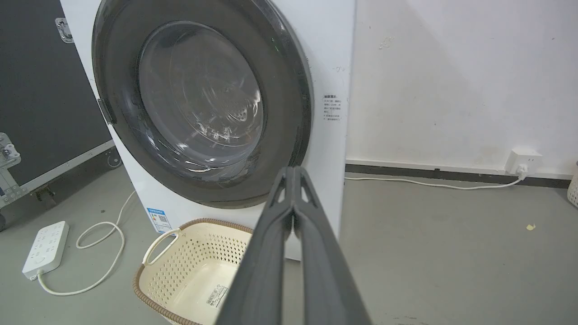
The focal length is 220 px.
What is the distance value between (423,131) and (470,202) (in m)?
0.32

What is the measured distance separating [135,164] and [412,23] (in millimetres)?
979

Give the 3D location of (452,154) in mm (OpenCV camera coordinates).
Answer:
(677, -28, 892)

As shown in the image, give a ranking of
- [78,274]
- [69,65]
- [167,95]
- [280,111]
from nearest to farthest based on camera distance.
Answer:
[280,111] → [167,95] → [78,274] → [69,65]

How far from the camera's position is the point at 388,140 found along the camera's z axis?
935 mm

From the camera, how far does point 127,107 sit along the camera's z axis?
0.50m

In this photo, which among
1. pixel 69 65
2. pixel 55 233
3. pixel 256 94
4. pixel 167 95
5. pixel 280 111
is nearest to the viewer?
pixel 280 111

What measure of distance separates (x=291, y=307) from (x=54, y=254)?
80.9 centimetres

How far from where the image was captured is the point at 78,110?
1.01 m

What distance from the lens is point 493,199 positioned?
0.82m

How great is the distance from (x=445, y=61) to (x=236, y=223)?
0.88m

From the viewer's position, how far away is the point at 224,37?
377mm

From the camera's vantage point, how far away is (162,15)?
0.39m

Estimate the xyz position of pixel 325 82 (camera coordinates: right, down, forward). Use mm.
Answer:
(64, -133, 374)

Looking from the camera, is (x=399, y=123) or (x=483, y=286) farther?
(x=399, y=123)

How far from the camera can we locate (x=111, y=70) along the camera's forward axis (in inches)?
18.08

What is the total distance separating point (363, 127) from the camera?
3.086ft

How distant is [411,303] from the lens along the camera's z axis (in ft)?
1.75

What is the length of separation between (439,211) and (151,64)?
3.262ft

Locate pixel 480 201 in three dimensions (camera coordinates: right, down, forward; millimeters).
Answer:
(739, 155, 819)

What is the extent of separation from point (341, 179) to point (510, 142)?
0.85 metres

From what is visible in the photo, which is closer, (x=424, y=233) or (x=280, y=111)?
(x=280, y=111)

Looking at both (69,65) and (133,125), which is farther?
(69,65)
